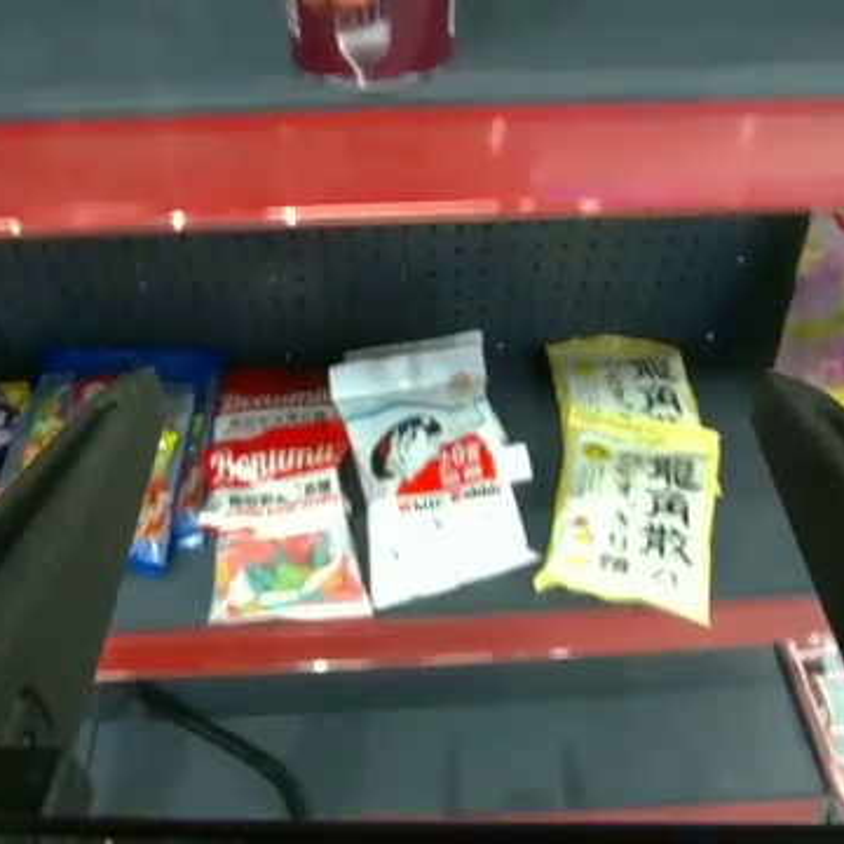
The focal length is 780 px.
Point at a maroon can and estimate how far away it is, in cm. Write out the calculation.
Pixel: (369, 43)
Endpoints: (291, 44), (451, 44)
Apparent span = 451 - 291 = 160 px
True span ≈ 6.2 cm
Distance from the camera = focal length * true span / apparent span = 780 * 6.2 / 160 = 30.2 cm
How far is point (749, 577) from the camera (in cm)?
62.3
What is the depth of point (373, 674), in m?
0.97
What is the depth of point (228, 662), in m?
0.61
